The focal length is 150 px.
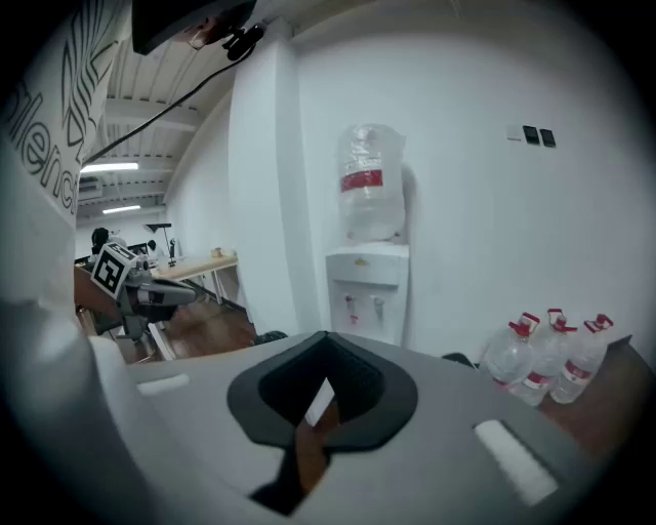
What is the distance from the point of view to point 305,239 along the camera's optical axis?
3.122 feet

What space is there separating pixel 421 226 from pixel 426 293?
13.76 inches

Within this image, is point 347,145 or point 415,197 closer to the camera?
point 347,145

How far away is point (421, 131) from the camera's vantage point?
0.542 metres

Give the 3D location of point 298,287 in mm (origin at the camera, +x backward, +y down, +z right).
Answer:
(-919, 170, -182)

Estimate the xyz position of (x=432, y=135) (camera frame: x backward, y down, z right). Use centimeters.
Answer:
(-52.3, -57.2, 47.6)

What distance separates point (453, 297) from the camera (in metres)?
0.654

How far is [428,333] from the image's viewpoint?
75.2 cm

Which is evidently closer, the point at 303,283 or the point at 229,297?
the point at 303,283

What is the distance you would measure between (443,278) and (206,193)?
261.9 cm

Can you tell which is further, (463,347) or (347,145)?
(463,347)

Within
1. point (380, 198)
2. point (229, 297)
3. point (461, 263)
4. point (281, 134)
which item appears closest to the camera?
point (380, 198)

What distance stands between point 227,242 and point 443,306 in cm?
200.1

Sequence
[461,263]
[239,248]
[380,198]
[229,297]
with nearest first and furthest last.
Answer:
1. [380,198]
2. [461,263]
3. [239,248]
4. [229,297]

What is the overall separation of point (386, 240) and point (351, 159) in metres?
0.329

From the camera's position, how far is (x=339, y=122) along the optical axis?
28.22 inches

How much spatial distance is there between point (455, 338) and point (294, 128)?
5.218 feet

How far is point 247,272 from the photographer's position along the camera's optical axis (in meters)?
1.102

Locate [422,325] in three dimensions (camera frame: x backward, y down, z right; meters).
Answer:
(-0.761, 0.375, 0.531)

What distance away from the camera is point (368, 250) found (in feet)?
1.680

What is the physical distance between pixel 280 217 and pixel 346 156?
1.548 feet

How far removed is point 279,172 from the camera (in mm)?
754

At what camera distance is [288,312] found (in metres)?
0.948
